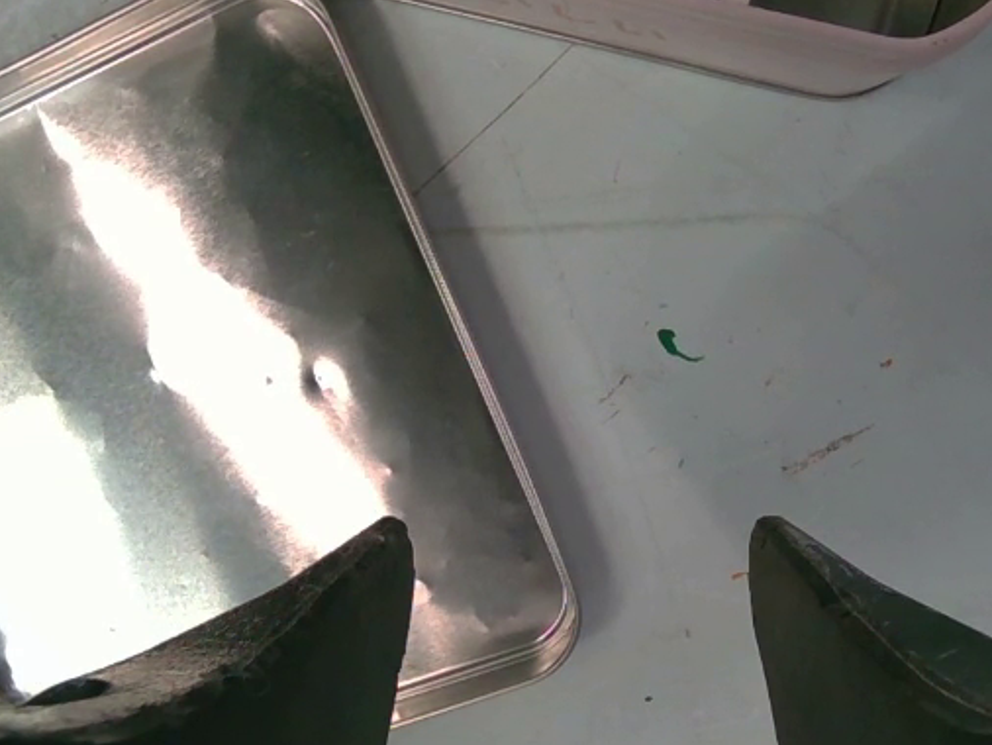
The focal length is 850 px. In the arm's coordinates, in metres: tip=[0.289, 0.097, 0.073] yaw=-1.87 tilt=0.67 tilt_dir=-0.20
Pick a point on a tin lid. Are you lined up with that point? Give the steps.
Tin lid: at (134, 353)
Spot straight below the gripper: (600, 443)
Gap right in the image ≈ -0.121 m
Gap up in the image ≈ 0.023 m
Image right, in the arm's axes = (cos(yaw), sin(yaw)) = (cos(-1.87), sin(-1.87)) = (-0.295, -0.956)
Image up, in the arm's axes = (-sin(yaw), cos(yaw)) = (0.956, -0.295)
Move = gap right · image right + gap up · image up = -0.121 · (-0.295, -0.956) + 0.023 · (0.956, -0.295) = (0.058, 0.109) m
Goal = tip + move = (0.289, 0.097) + (0.058, 0.109) = (0.347, 0.206) m
Distance to move = √(0.058² + 0.109²) = 0.123 m
Lined up (within 0.02 m)? 0.123 ≥ 0.02, so no
